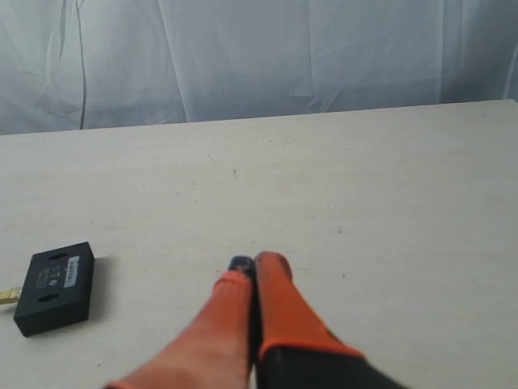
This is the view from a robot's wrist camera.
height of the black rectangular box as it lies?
Its top is 26 millimetres up.
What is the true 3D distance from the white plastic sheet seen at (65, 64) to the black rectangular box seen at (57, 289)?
It's about 537 millimetres.
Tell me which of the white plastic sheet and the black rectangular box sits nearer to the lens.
The black rectangular box, I think.
